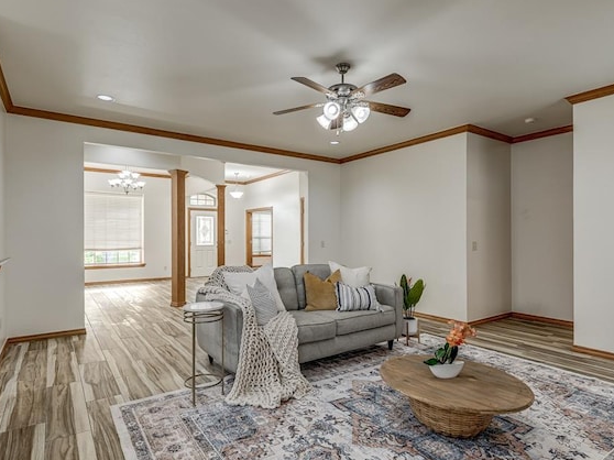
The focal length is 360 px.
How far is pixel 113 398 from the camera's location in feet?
9.09

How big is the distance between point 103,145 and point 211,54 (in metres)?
2.68

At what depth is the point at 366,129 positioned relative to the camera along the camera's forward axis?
17.0ft

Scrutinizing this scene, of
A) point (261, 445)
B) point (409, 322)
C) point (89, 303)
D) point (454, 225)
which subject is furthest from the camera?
point (89, 303)

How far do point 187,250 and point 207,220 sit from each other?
3.78 ft

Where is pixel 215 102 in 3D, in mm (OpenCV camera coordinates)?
(-1041, -1429, 4097)

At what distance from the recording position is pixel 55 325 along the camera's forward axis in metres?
4.38

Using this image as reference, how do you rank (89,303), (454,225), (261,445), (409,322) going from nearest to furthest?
(261,445)
(409,322)
(454,225)
(89,303)

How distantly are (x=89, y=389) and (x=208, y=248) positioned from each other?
8.43 meters

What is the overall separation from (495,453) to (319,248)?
4941mm

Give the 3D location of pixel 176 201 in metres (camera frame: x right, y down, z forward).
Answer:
(-2.44, -0.52, 6.69)

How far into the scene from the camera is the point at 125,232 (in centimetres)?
963

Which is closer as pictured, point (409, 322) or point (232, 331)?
point (232, 331)

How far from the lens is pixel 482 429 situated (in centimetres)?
227

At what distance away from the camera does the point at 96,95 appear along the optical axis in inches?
151

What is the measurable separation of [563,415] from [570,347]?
6.54 ft

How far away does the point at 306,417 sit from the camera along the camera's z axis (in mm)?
2514

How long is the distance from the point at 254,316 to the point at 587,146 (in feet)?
12.8

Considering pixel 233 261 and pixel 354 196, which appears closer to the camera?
pixel 354 196

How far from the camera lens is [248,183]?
1119 cm

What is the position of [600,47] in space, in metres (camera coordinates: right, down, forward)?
(2.35, -1.46, 3.03)

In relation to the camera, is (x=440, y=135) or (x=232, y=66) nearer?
(x=232, y=66)

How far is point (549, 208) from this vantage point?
17.8 feet
